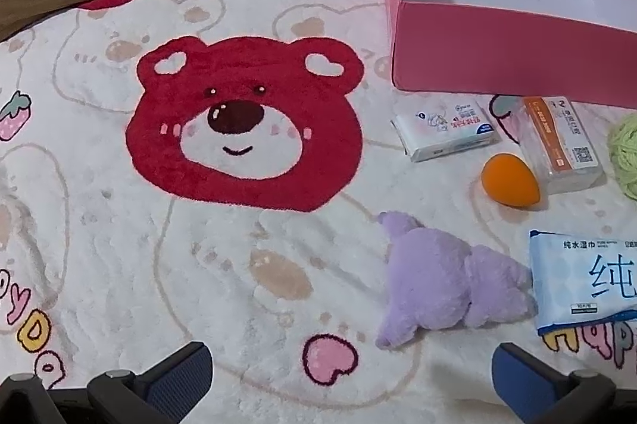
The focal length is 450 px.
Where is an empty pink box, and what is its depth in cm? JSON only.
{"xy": [533, 55], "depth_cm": 34.7}
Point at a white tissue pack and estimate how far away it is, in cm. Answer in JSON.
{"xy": [444, 129], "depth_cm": 37.2}
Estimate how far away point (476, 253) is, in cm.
32.3
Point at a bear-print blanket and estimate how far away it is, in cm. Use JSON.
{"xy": [164, 234], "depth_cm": 34.8}
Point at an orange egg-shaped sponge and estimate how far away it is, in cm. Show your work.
Position in the image: (512, 178)
Opposite edges: (495, 154), (522, 209)
Size in the image = √((522 − 495)² + (209 − 154)²) = 61 px
Actual size ≈ 4.9 cm
Distance from the camera = focal length × actual size / size in the image = 450 × 4.9 / 61 = 36.1 cm
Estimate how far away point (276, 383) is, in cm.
29.7
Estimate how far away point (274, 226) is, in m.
0.349
